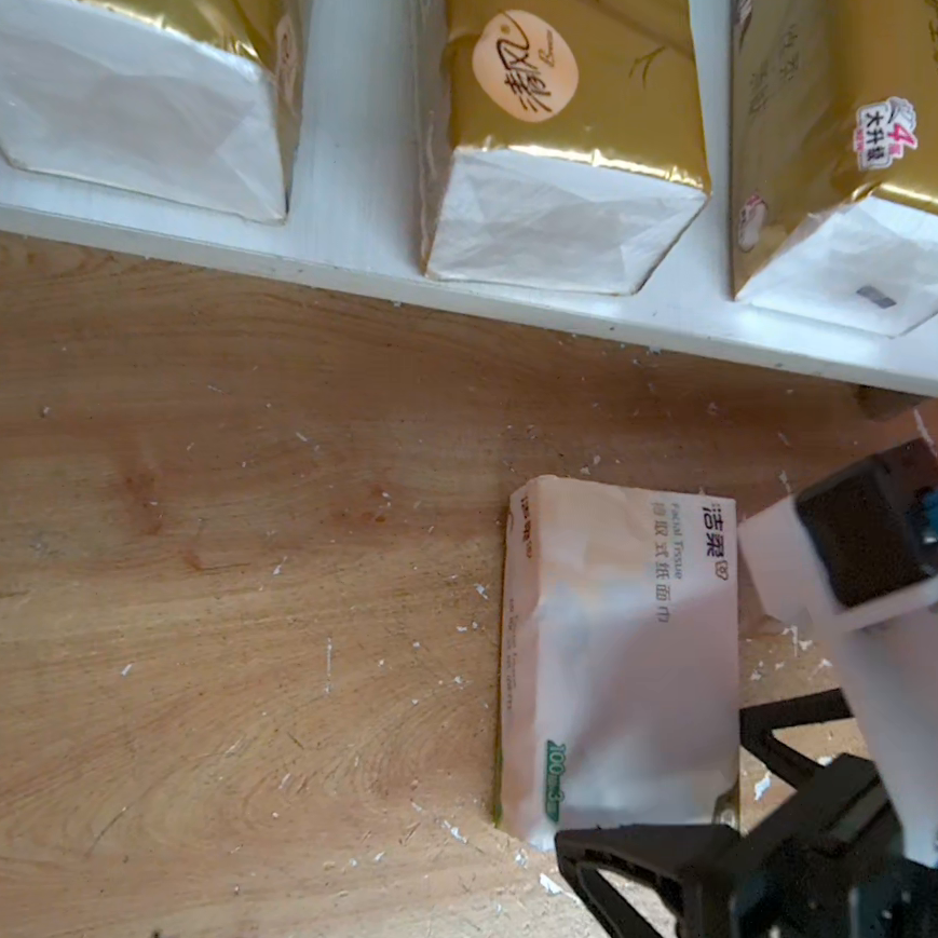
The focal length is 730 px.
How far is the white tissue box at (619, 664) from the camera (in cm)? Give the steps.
Actual size ≈ 9.8 cm
Edge pixels: (502, 661), (737, 668)
Apparent size = √((737 - 502)² + (668 - 661)²) = 235 px
Distance from the camera = focal length × actual size / apparent size = 730 × 9.8 / 235 = 30.4 cm
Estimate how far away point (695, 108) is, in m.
0.229
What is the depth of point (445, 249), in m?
0.247
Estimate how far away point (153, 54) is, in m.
0.186
